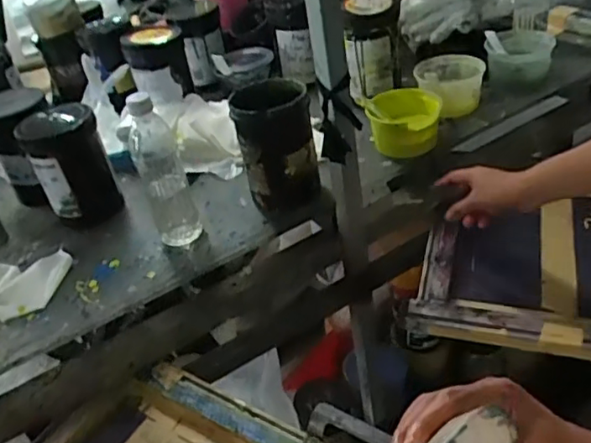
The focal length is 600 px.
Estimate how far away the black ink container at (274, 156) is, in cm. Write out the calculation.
Opposite edges: (262, 80), (297, 208)
Actual size ≈ 18.3 cm
Apparent size = sqrt((297 - 262)^2 + (208 - 80)^2) = 133 px
Depth = focal length * actual size / apparent size = 600 * 18.3 / 133 = 82.6 cm
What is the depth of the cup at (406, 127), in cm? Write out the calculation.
Opposite edges: (361, 104), (441, 104)
Actual size ≈ 12.4 cm
Apparent size = 441 - 361 = 80 px
Depth = focal length * actual size / apparent size = 600 * 12.4 / 80 = 93.0 cm
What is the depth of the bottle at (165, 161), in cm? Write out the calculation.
Opposite edges: (130, 94), (190, 244)
Actual size ≈ 21.4 cm
Apparent size = sqrt((190 - 130)^2 + (244 - 94)^2) = 162 px
Depth = focal length * actual size / apparent size = 600 * 21.4 / 162 = 79.3 cm
